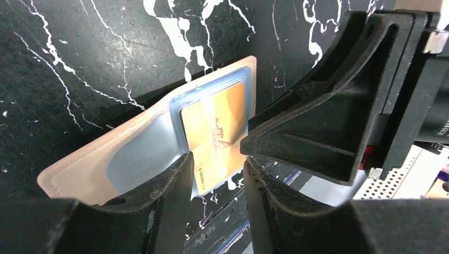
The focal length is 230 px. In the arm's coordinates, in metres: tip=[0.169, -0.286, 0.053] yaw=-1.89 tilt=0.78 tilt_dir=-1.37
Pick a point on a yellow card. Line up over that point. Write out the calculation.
Yellow card: pixel (214, 121)
Spot straight below the gripper: (190, 138)
Offset right in the image: about 0.022 m
Offset up in the image: about 0.007 m
Image right, in the arm's axes = (cos(yaw), sin(yaw)) = (cos(-1.89), sin(-1.89)) = (-0.314, -0.949)
Image up, in the arm's axes = (-sin(yaw), cos(yaw)) = (0.949, -0.314)
Move = offset right * image right + offset up * image up = 0.022 * (-0.314, -0.949) + 0.007 * (0.949, -0.314) = (0.000, -0.023) m
Target = tip + move = (0.169, -0.286) + (0.000, -0.023) = (0.169, -0.309) m
Distance to move = sqrt(0.000^2 + (-0.023)^2) = 0.023 m
Lined up to begin with (within 0.02 m)? 0.023 >= 0.02, so no
